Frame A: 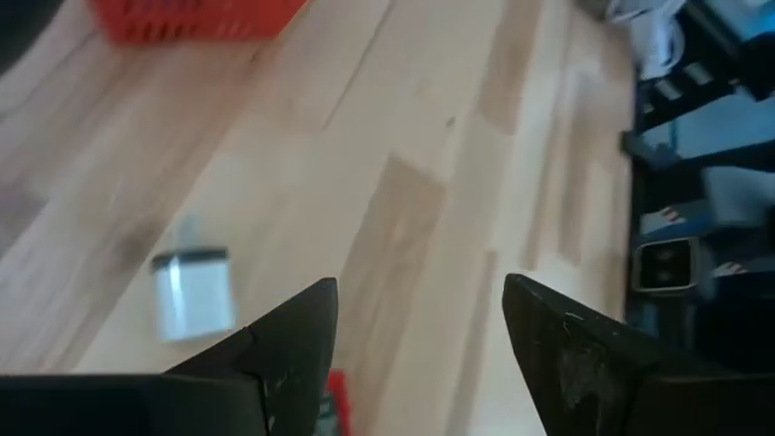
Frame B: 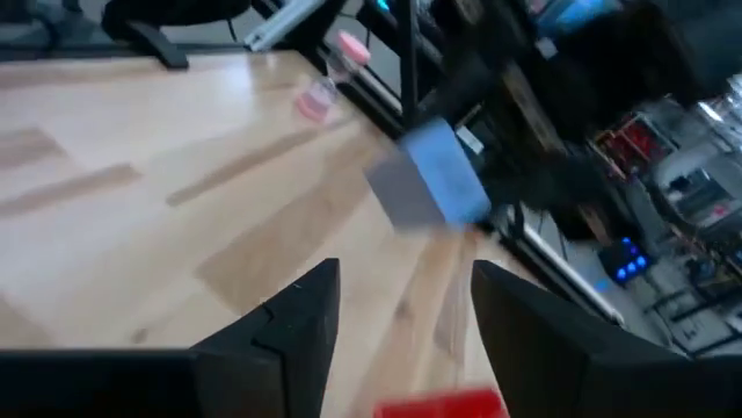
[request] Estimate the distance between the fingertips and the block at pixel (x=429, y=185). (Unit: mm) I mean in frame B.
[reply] 71mm.
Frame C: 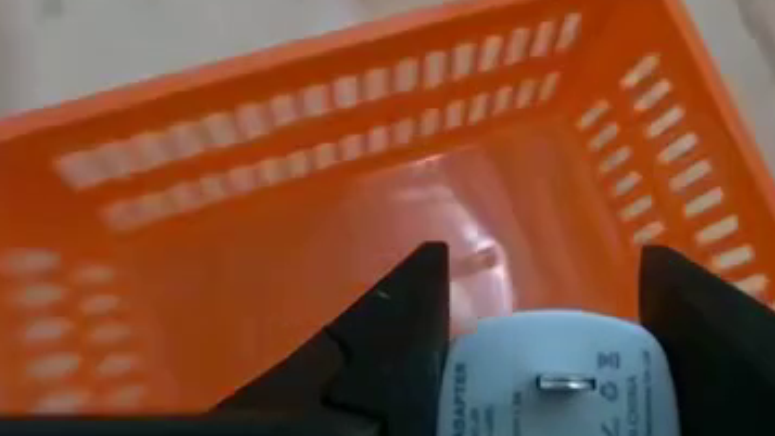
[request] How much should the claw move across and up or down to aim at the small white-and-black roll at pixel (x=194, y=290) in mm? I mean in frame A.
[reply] Left 87mm and down 23mm.
